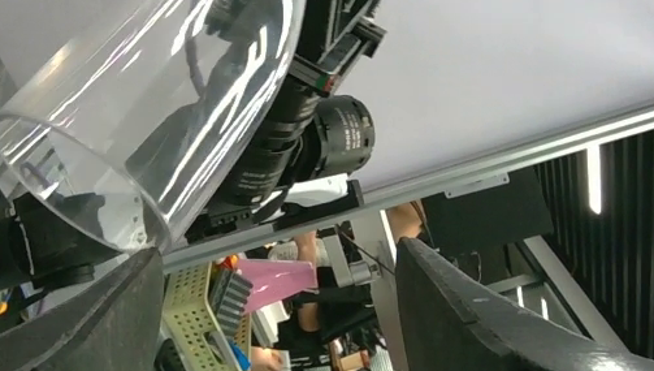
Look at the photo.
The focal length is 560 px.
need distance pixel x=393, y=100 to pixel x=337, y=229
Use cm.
The distance is about 35.4 cm.
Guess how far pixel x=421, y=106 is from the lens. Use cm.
Roughly 80.4 cm.
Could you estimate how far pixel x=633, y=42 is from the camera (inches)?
It's roughly 31.1 in from the lens.
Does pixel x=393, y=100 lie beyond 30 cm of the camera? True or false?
True
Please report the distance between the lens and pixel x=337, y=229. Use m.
Estimated at 1.078 m.
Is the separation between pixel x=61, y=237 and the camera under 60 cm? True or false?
True
